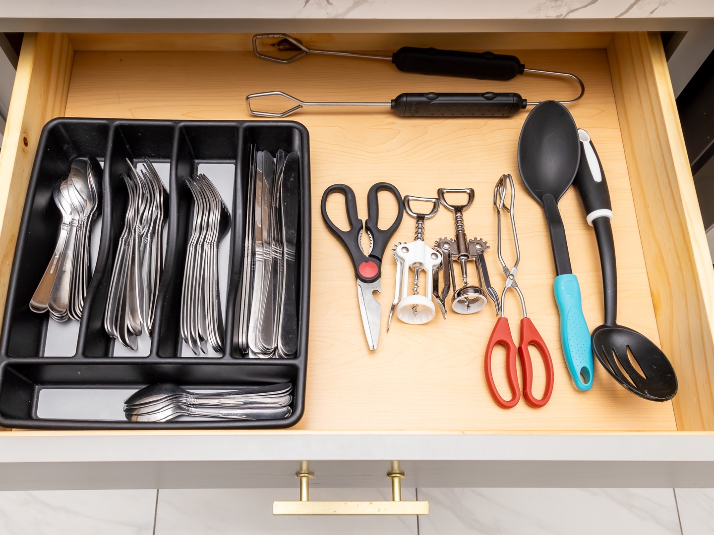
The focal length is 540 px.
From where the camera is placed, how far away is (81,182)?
69 centimetres

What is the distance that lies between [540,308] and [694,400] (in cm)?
19

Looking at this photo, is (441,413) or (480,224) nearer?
(441,413)

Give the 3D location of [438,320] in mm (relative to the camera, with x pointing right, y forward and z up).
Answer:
(100, 668, -65)

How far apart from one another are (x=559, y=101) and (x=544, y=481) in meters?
0.53

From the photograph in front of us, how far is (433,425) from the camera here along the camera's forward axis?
1.98 ft

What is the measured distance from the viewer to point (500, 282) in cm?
69

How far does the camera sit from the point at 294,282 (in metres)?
0.65

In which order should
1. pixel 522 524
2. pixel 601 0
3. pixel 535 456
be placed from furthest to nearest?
pixel 522 524
pixel 601 0
pixel 535 456

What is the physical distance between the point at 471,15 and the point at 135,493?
1.25 meters

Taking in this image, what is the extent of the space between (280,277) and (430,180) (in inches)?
10.1

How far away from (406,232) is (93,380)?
0.42 m

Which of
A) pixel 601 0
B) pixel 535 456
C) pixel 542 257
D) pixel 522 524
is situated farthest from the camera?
pixel 522 524

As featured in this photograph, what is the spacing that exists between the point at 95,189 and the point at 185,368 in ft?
0.96

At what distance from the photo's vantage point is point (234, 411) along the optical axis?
57 centimetres

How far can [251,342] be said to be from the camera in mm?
596

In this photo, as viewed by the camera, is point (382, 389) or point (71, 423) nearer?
point (71, 423)

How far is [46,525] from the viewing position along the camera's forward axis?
4.06 feet

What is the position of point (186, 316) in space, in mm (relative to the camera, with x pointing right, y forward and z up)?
(-196, 618, -57)

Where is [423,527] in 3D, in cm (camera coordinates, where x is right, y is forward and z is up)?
(16, 127, -61)

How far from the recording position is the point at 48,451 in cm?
47

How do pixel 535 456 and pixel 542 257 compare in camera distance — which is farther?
pixel 542 257

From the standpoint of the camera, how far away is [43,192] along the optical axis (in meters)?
0.67
